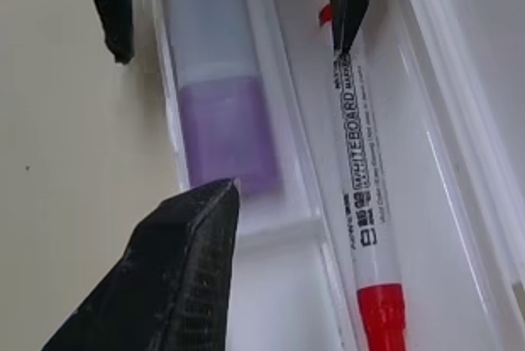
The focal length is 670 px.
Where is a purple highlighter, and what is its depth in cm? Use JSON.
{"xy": [219, 83], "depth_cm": 21.0}
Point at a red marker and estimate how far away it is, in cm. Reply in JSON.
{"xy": [380, 297], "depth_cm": 19.0}
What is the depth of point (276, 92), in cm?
22.8
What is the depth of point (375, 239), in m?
0.20
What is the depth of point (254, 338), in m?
0.20
